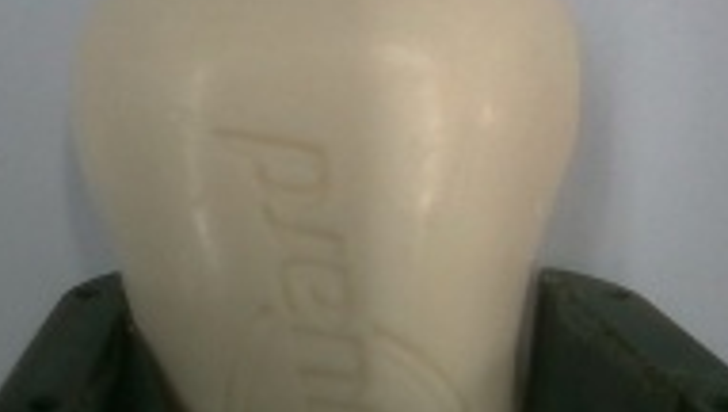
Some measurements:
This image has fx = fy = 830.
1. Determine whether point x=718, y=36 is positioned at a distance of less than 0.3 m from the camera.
Yes
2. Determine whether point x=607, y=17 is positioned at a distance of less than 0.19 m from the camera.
Yes
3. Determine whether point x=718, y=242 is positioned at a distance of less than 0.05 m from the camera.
No
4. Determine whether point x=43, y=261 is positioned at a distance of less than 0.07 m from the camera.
No
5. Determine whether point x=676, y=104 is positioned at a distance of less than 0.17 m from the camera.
Yes
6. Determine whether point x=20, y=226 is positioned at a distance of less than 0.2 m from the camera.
Yes
